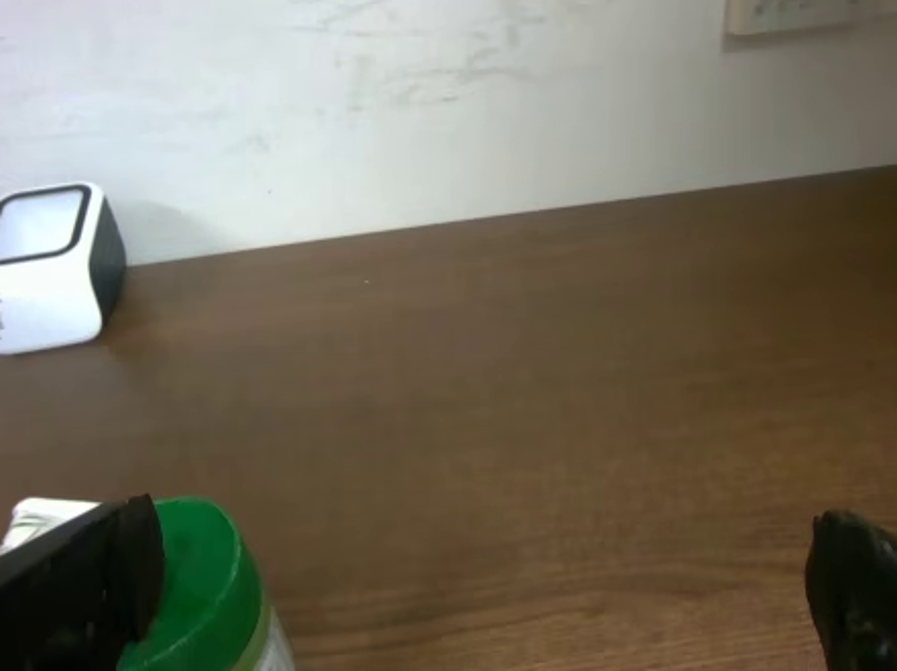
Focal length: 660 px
**Question:** Looking at the gripper, is the green-lidded jar off to its left or its right? Format: JSON
**Answer:** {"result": "left"}

**Question:** Estimate depth: the green-lidded jar. In cm, please. Format: JSON
**Answer:** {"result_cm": 17.6}

**Question:** Please tell me how far I should go up or down in the tool frame to center on the green-lidded jar. In cm, please. Format: JSON Positive means up.
**Answer:** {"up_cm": -8.2}

